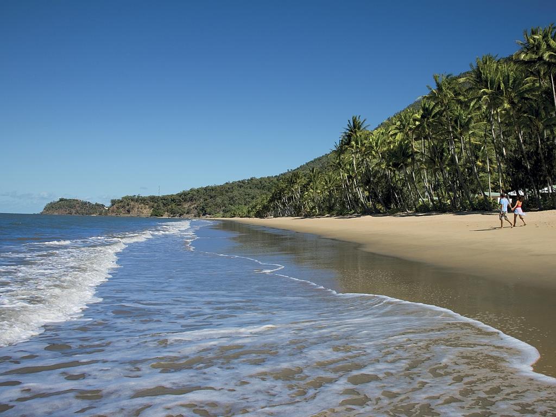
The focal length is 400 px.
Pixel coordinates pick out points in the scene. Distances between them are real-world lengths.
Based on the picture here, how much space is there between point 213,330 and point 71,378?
173 centimetres

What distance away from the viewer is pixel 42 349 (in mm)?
4359

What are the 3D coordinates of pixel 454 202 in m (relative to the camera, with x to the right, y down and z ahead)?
(17.62, -0.62, 40.25)

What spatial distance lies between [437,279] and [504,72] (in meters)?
29.8

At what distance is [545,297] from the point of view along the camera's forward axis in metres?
6.13

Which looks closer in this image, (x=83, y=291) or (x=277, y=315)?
(x=277, y=315)

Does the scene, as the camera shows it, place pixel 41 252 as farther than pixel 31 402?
Yes

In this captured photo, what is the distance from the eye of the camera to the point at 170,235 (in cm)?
3350

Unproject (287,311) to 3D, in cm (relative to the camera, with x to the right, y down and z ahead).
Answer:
(14, 152, 595)

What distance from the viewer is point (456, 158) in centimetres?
3816

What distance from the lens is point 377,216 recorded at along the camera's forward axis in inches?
1925

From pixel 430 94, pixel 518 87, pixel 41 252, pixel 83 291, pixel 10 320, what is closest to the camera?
pixel 10 320

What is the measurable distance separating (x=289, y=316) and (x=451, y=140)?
37.4 metres

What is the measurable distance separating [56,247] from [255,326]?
17443 millimetres

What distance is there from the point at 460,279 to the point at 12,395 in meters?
7.71

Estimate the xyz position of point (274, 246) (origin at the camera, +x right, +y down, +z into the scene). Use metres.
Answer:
(-0.17, 1.82, 19.50)

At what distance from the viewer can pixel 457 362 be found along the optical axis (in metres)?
3.59

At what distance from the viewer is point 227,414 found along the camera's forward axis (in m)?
2.79

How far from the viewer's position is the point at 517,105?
30.8m

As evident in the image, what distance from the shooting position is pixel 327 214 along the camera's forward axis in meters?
78.1

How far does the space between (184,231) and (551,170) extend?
107 feet

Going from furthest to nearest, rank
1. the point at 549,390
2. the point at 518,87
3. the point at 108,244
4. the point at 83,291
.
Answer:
the point at 518,87 → the point at 108,244 → the point at 83,291 → the point at 549,390

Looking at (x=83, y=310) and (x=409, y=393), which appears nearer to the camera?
(x=409, y=393)
